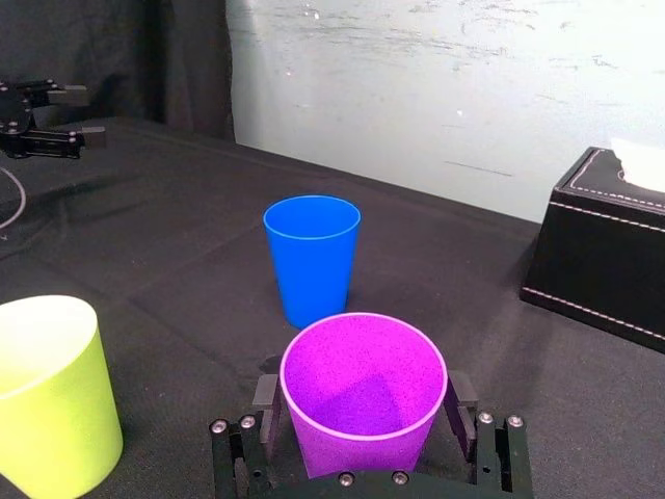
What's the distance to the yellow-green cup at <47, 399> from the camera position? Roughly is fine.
Approx. 15 cm.
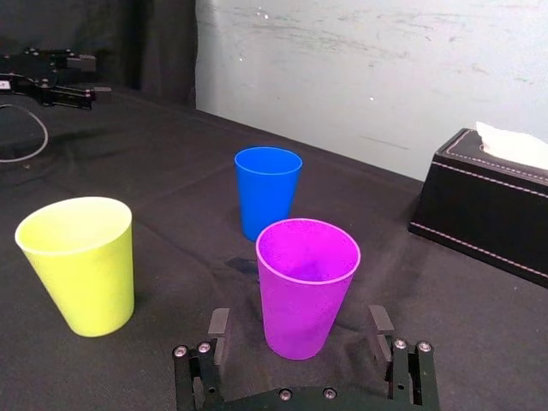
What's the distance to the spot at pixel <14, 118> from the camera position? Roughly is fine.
Approx. 58 cm.
